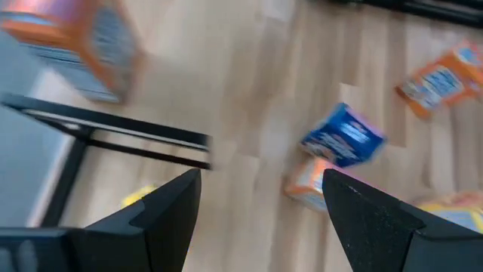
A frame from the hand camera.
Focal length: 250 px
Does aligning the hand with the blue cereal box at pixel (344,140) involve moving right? Yep
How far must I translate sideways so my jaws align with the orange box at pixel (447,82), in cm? 31.4 cm to the right, more or less.
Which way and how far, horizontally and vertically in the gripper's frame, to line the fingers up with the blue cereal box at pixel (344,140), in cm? Move 12.0 cm to the right and 5.5 cm down.
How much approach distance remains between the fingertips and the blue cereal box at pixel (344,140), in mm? 198 mm in the pointing direction.
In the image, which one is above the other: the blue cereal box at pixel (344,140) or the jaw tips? The blue cereal box at pixel (344,140) appears above the jaw tips in the image.
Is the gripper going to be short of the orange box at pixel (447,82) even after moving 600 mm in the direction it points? Nope
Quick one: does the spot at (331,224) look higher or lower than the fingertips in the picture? In the picture, the spot at (331,224) appears lower than the fingertips.
